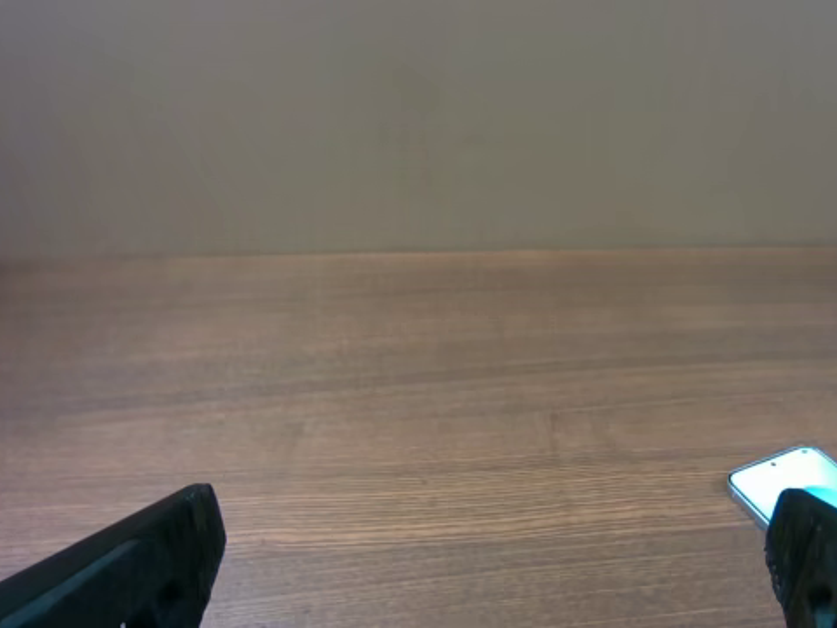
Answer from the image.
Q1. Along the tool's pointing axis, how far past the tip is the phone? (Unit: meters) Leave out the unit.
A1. 0.188

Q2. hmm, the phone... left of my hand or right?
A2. right

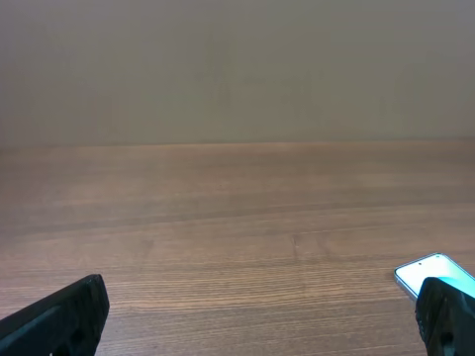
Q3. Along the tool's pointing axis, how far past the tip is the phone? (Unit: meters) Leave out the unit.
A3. 0.188

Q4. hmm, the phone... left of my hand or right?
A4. right

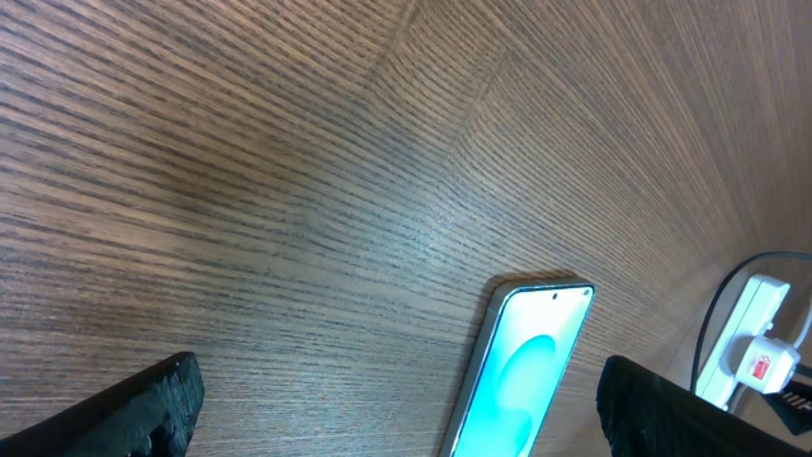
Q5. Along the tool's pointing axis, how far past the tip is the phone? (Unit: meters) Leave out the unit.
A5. 0.079

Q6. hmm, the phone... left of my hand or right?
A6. right

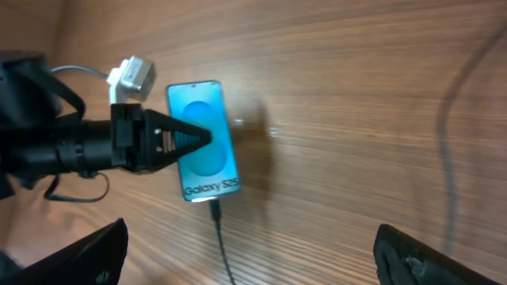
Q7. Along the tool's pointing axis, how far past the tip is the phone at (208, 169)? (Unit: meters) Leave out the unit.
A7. 0.190

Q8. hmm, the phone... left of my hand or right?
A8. left

